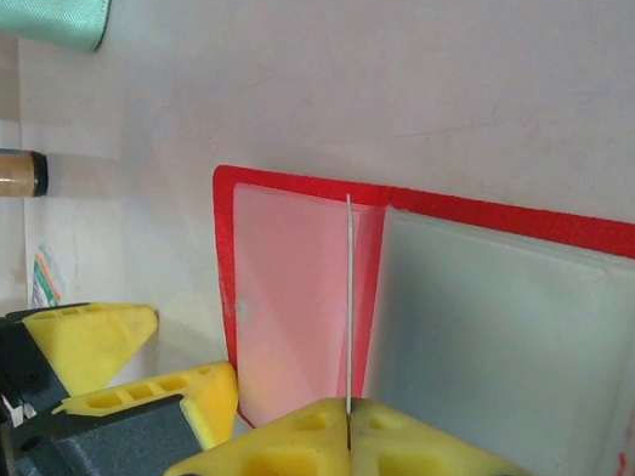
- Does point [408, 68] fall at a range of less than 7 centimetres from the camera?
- No.
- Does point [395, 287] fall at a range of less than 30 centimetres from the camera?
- Yes.
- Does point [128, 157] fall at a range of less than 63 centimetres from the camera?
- Yes.
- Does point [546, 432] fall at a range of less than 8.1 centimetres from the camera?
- No.
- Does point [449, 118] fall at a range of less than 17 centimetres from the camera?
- Yes.
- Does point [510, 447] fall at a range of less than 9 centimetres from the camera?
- No.
